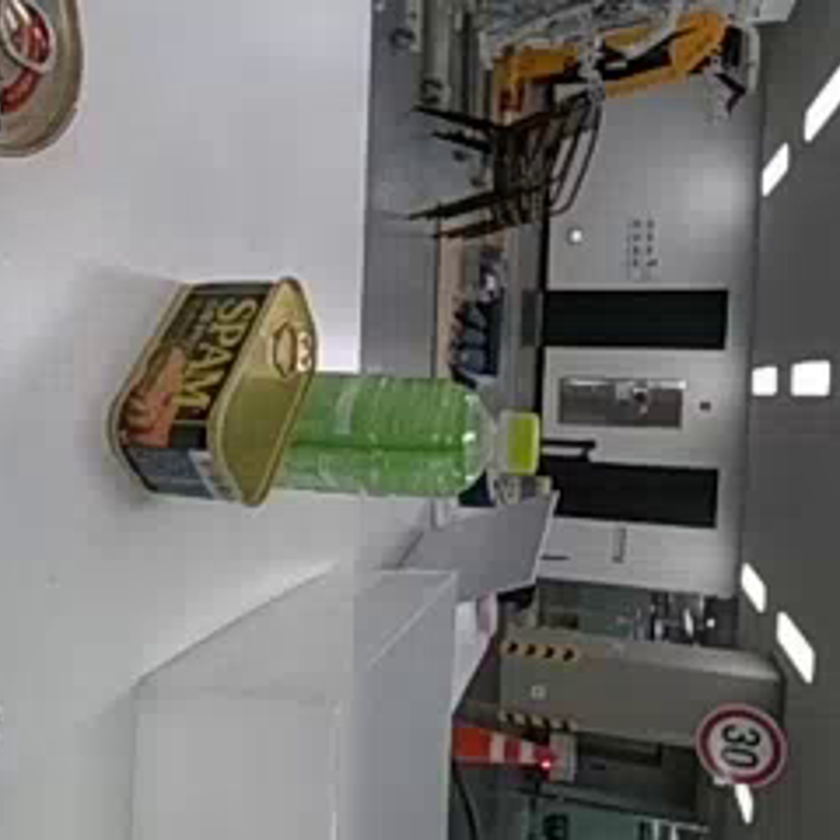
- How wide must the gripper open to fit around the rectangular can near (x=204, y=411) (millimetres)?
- 74 millimetres
